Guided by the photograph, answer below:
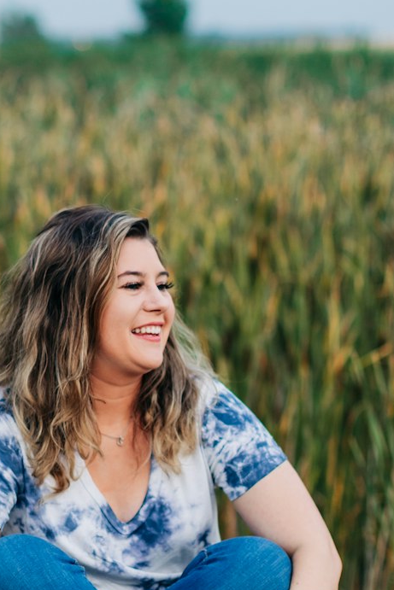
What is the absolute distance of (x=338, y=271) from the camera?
109 inches

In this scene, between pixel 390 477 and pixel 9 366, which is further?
pixel 390 477

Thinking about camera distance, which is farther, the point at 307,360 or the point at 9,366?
the point at 307,360

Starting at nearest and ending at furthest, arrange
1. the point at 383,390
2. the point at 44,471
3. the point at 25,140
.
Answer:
the point at 44,471, the point at 383,390, the point at 25,140

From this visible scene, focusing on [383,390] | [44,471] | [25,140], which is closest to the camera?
[44,471]

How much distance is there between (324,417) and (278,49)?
1346 cm

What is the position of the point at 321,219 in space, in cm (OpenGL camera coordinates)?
(32, 19, -299)

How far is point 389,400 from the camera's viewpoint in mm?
2363

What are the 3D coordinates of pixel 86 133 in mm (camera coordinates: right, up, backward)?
(-419, 613, -4327)

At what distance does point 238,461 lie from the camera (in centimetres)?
157

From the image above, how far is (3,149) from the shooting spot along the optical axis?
362 cm

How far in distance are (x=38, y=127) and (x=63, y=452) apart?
11.4ft

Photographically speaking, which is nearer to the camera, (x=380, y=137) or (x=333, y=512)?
(x=333, y=512)

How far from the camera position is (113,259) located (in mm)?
1486

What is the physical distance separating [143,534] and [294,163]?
209 centimetres

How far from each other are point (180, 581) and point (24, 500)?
240 mm

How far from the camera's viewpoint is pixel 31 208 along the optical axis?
306cm

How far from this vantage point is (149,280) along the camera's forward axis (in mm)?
1511

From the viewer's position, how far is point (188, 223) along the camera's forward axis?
2922 mm

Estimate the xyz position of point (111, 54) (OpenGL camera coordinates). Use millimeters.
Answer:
(-1023, 2877, -13658)

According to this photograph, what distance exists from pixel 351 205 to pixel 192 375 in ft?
5.13

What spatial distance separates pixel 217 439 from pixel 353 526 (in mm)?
957

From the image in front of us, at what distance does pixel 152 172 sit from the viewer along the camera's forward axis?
3.79 metres
